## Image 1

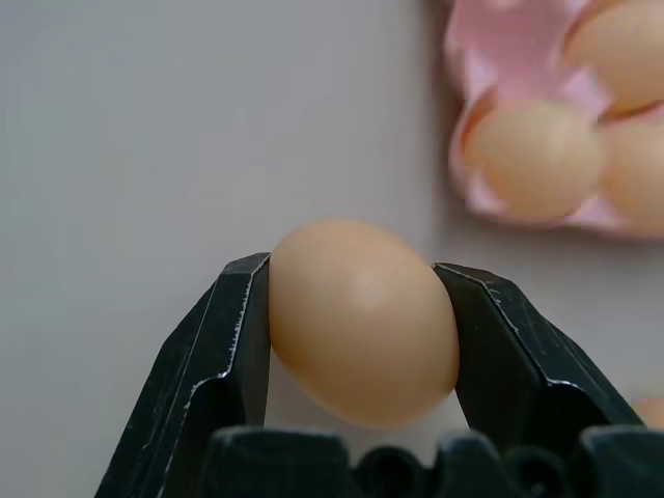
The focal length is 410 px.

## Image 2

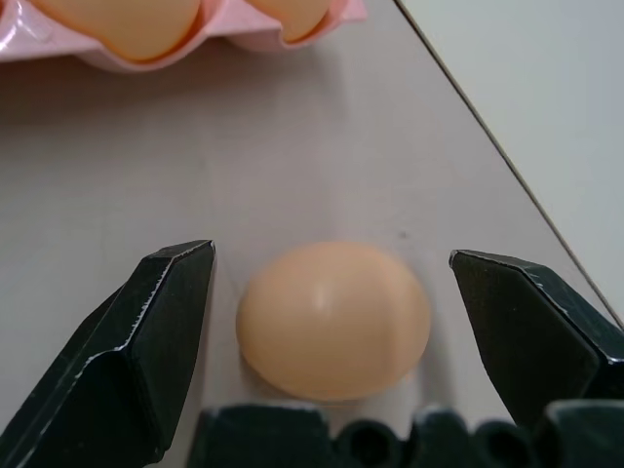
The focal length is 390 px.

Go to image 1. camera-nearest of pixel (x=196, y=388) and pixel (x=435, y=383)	pixel (x=196, y=388)
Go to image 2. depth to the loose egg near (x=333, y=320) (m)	0.082
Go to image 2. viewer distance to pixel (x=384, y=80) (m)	0.156
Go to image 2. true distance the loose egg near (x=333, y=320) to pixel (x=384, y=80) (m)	0.113
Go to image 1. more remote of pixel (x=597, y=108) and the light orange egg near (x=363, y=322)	pixel (x=597, y=108)
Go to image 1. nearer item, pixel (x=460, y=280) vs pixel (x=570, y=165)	pixel (x=460, y=280)
